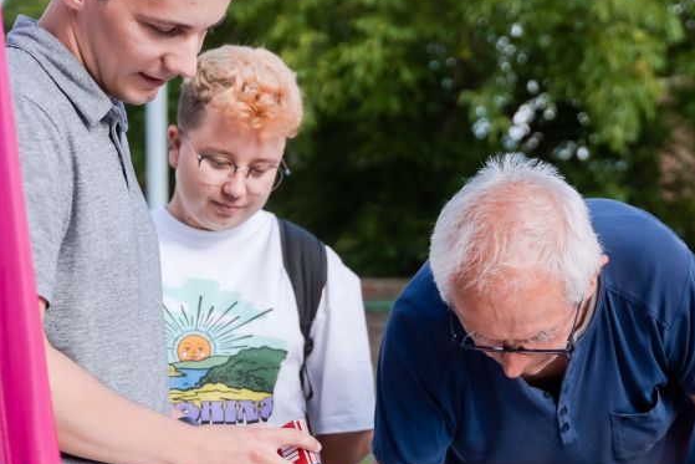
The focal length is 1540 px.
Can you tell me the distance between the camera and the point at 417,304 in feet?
9.62

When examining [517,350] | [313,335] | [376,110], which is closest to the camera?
[517,350]

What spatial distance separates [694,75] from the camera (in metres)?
17.4

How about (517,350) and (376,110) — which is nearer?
(517,350)

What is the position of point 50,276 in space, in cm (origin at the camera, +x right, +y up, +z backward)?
(-40, -6, -211)

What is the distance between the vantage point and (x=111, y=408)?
2080 millimetres

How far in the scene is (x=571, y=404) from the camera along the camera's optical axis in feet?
9.40

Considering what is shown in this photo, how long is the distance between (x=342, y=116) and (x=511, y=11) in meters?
2.78

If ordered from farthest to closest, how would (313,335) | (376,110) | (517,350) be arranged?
(376,110) → (313,335) → (517,350)

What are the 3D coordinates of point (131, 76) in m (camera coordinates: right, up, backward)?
(-0.31, 0.23, -2.29)

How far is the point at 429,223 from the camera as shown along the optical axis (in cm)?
1678

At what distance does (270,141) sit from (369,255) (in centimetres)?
1452

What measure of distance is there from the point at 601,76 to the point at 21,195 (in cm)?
1337

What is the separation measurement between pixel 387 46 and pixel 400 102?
862 millimetres

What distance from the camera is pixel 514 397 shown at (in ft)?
9.46

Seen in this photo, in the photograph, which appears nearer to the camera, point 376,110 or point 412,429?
point 412,429

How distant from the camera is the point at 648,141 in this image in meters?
18.4

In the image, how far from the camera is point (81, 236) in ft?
7.15

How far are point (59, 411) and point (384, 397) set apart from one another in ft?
3.28

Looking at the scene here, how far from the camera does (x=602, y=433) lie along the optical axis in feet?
9.50

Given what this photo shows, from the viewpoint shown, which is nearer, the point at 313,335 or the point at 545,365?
the point at 545,365

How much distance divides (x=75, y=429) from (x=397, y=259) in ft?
51.2

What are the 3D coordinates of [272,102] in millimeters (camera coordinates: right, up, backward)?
(-153, 266, -3226)
